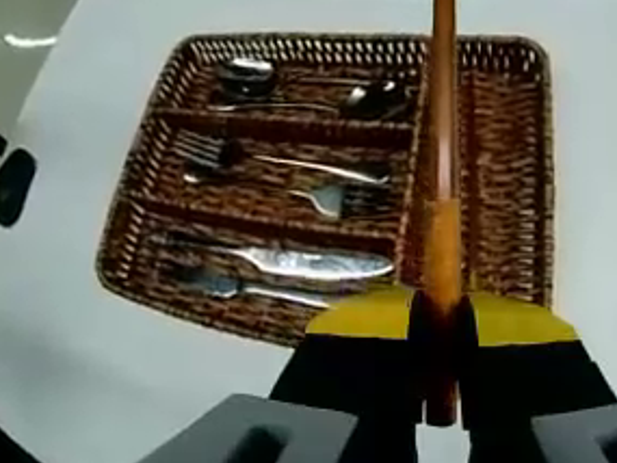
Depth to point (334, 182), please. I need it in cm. 37.0
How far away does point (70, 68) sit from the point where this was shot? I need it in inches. 22.0
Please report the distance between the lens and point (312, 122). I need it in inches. 13.8
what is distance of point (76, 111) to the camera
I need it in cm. 52.1
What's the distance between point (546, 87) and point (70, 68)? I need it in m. 0.596
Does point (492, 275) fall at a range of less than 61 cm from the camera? Yes
